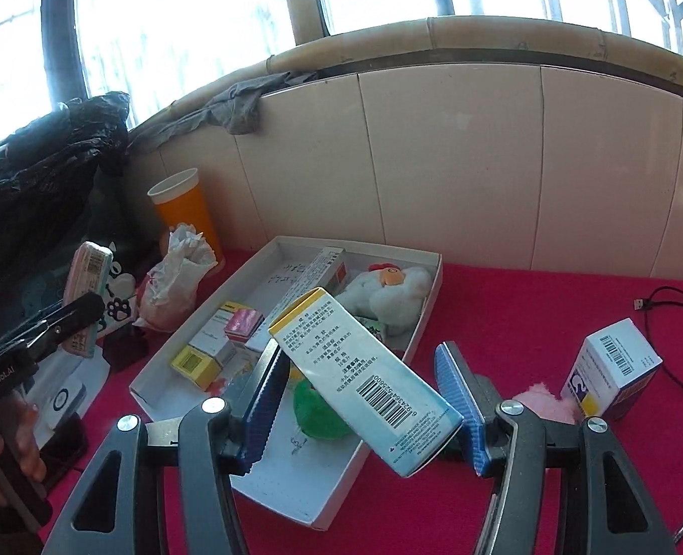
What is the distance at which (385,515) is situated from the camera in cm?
17.5

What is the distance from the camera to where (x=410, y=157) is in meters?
0.326

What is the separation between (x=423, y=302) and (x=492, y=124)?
20.1cm

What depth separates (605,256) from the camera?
28.5cm

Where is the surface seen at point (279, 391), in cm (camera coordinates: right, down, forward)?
(-2.2, 3.9, 10.1)

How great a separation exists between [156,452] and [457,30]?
400 millimetres

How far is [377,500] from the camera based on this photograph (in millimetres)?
186

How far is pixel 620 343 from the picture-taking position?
0.477ft

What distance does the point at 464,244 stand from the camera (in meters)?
0.365

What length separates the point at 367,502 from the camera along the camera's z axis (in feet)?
0.612

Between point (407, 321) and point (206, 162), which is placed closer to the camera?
point (407, 321)

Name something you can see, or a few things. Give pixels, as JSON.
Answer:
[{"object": "shallow white cardboard tray", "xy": [315, 507]}]

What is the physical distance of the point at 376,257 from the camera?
0.388 m

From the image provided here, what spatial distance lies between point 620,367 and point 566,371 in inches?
3.77

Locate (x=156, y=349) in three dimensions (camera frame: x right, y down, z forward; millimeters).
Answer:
(-261, 101, 369)

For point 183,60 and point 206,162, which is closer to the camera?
point 206,162

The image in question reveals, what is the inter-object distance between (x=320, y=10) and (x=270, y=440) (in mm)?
552

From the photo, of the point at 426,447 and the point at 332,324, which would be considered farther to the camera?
the point at 332,324
